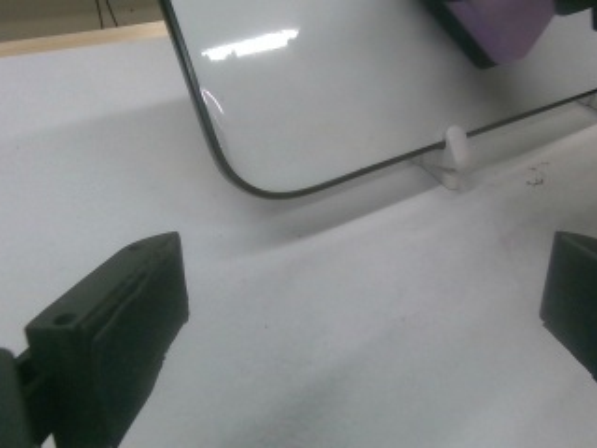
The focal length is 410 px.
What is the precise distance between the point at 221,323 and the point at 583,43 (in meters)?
0.284

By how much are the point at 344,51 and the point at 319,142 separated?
0.152 feet

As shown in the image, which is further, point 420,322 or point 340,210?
point 340,210

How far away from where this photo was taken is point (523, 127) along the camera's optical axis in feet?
0.902

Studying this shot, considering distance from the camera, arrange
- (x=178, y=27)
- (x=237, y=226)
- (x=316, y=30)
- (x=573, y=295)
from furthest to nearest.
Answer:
(x=237, y=226) > (x=316, y=30) > (x=178, y=27) > (x=573, y=295)

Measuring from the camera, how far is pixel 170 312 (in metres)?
0.086

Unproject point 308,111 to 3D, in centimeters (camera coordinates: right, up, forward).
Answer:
(0.5, 5.2, 18.8)

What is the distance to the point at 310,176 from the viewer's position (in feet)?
0.622

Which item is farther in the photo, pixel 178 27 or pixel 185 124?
pixel 185 124

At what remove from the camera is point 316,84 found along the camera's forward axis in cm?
18.9

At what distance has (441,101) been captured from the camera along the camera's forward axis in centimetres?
21.4

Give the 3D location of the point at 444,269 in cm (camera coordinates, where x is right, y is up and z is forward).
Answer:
(7.0, -2.2, 19.0)

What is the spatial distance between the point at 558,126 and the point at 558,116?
0.047 ft

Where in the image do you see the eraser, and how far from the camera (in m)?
(504, 28), 0.192 m

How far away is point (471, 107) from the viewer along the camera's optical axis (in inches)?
8.71

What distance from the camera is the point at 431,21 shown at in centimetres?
21.0

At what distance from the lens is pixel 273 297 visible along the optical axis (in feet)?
0.590
